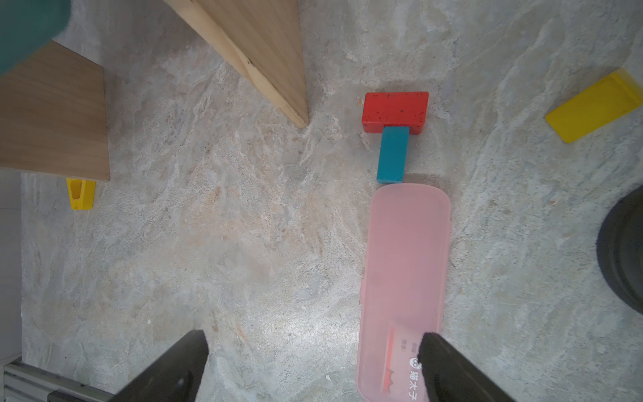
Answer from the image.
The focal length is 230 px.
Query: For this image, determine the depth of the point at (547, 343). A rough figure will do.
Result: 20 cm
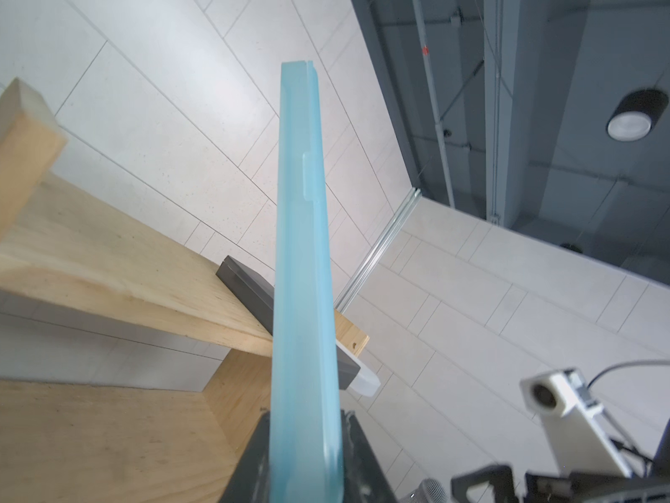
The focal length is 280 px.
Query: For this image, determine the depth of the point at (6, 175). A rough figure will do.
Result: 9 cm
